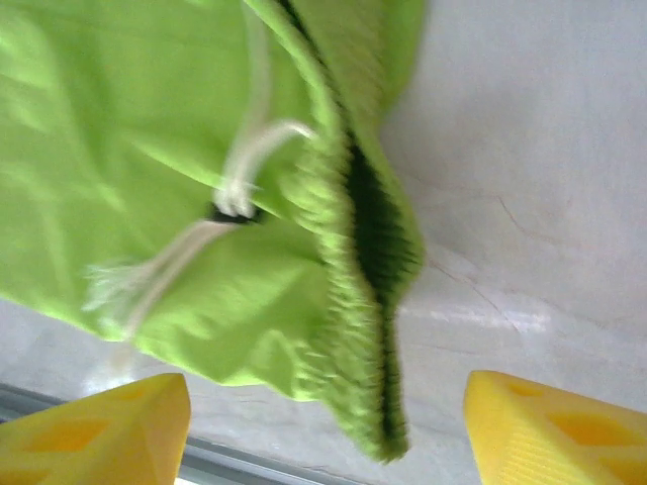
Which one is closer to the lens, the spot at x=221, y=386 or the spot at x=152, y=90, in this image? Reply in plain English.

Should be the spot at x=152, y=90.

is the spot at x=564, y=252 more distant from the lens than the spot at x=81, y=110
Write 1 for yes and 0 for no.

0

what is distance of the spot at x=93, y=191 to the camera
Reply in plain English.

Somewhere near 23.2 centimeters.

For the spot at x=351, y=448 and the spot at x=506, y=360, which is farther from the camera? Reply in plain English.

My answer is the spot at x=351, y=448.

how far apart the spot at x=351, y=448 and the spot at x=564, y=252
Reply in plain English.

14.6 centimeters or so.

